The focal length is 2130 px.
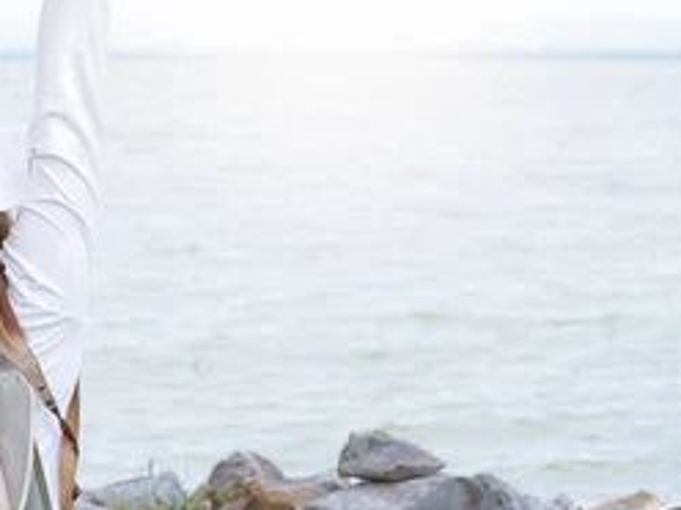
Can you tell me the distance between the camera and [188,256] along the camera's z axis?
19.8m

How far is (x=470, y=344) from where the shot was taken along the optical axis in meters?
15.1

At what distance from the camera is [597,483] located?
10706 mm

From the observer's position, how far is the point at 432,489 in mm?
6471

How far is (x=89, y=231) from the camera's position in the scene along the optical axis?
3.77 metres

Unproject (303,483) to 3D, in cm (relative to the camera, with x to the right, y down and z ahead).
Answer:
(-12, 74, 687)

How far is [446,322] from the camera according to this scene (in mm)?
16076

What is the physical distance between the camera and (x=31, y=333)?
3705 mm

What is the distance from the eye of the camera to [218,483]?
721 cm

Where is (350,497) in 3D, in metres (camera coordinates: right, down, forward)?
(0.03, 0.73, 6.43)

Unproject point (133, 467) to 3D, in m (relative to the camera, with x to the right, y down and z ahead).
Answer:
(-1.04, 1.07, 10.67)

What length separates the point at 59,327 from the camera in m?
3.73
